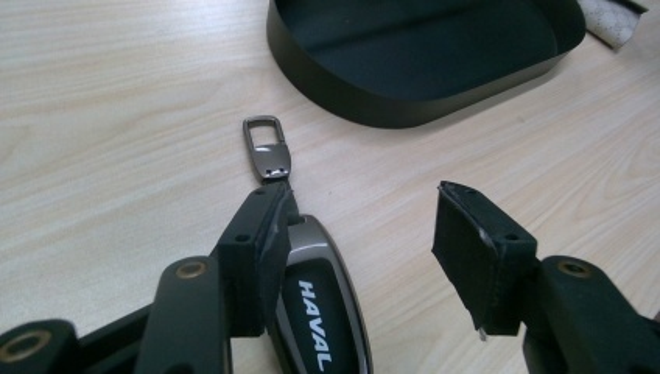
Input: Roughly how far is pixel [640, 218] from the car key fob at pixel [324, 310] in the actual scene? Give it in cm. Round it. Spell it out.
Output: twenty-six centimetres
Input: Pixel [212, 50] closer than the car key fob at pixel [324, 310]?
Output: no
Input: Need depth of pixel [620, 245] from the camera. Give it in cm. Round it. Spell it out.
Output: twenty-three centimetres
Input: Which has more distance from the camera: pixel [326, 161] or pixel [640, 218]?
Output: pixel [640, 218]
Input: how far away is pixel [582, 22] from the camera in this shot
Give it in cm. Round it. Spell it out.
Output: thirty centimetres
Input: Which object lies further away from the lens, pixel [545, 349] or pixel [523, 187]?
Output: pixel [523, 187]
